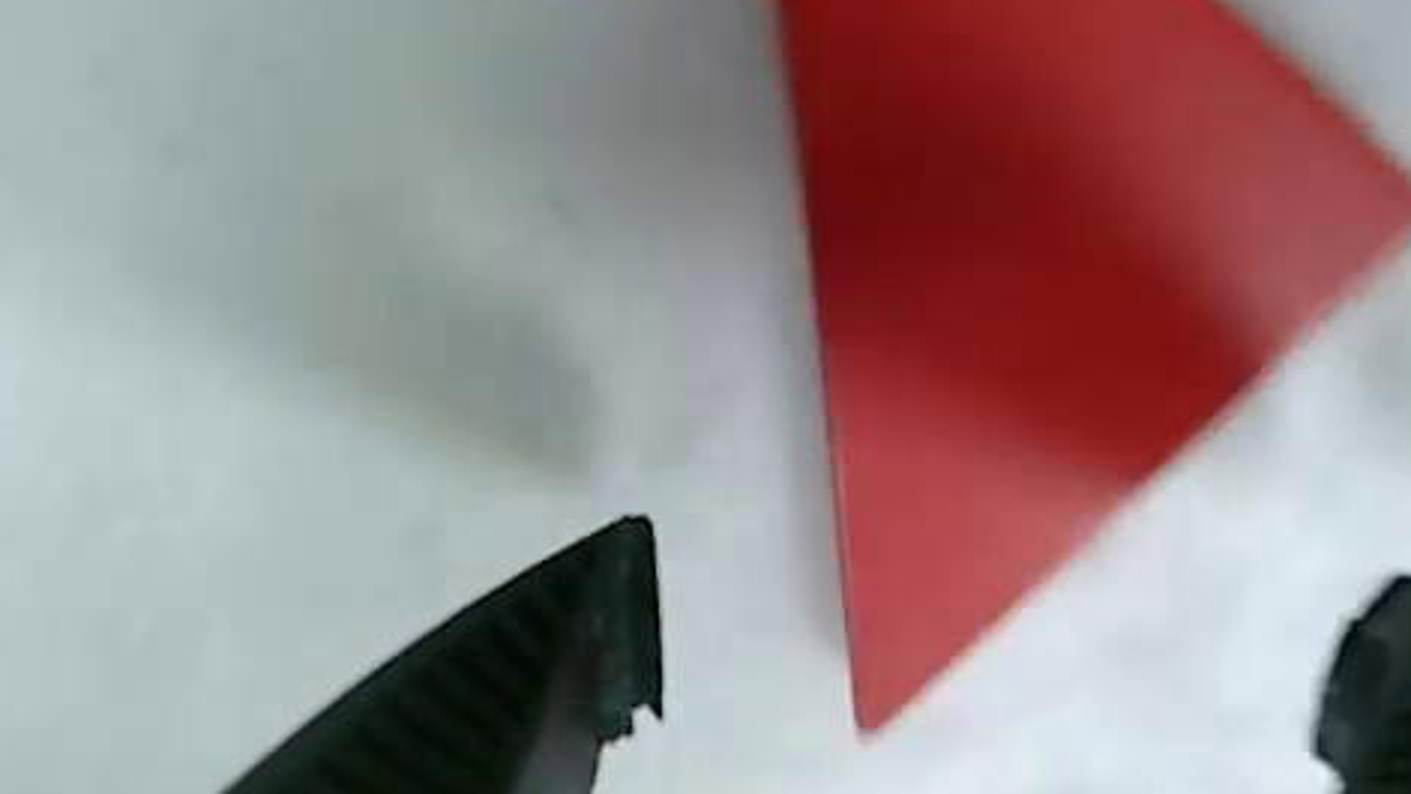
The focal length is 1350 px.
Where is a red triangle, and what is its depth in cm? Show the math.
Position in the image: (1017, 250)
Endpoints: (803, 188), (1357, 124)
Apparent size = √((1357 - 803)² + (188 - 124)²) = 558 px
True size ≈ 4.7 cm
Depth = focal length · true size / apparent size = 1350 · 4.7 / 558 = 11.4 cm
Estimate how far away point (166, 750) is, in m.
0.151
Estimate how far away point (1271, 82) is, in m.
0.114
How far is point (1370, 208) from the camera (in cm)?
11.9
